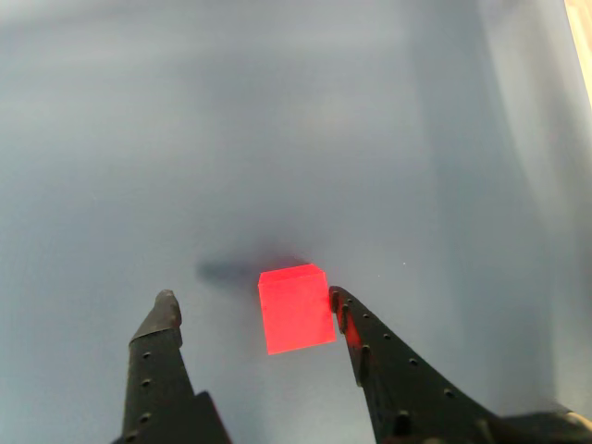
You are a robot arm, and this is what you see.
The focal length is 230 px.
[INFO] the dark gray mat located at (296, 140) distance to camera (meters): 0.15
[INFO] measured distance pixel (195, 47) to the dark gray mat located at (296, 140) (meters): 0.09
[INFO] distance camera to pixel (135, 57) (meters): 0.14
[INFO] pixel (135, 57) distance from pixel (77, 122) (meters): 0.05
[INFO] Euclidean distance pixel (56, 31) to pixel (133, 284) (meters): 0.17
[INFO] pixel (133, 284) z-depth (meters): 0.15
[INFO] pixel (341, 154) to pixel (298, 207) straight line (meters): 0.05
